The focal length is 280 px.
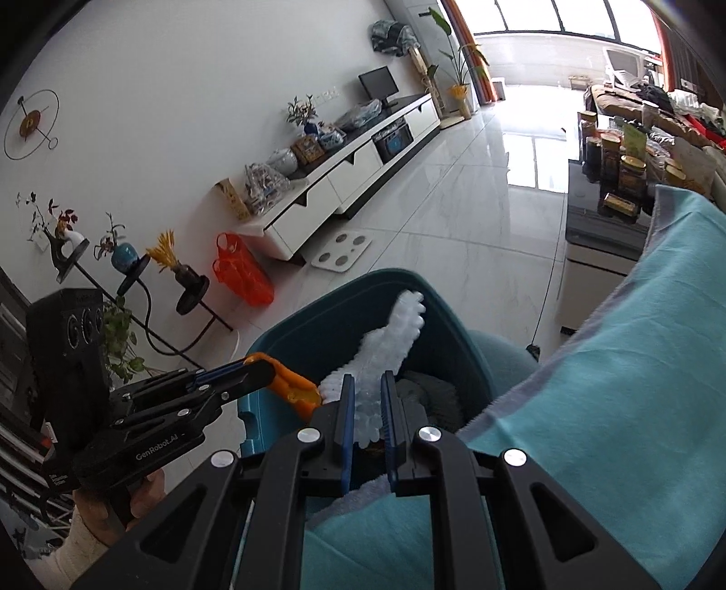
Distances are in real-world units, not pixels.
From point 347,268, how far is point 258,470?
53.74 inches

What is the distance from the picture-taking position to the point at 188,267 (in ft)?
3.95

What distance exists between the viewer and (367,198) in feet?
5.79

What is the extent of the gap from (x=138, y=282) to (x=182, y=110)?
99.8 cm

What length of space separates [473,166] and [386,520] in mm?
2016

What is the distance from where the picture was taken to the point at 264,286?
1470 millimetres

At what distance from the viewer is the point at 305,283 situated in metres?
1.48

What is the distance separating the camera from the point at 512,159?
152.7cm

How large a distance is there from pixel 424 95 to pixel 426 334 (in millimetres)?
2625

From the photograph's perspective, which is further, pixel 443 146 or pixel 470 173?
pixel 443 146

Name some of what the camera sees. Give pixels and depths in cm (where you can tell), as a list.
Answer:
- blue cloth (613, 386)
- bin (345, 314): 27.6 cm
- white foam net (385, 358)

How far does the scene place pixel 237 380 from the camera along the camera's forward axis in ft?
0.53

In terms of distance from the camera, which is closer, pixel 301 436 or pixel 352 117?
pixel 301 436

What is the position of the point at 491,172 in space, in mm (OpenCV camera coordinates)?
(814, -918, 1507)

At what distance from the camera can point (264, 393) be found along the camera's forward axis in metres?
0.26

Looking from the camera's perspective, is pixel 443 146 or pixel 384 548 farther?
pixel 443 146

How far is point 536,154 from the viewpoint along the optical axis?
57.87 inches

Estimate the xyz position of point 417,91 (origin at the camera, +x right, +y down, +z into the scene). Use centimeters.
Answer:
(54.5, -232.7, 219.3)
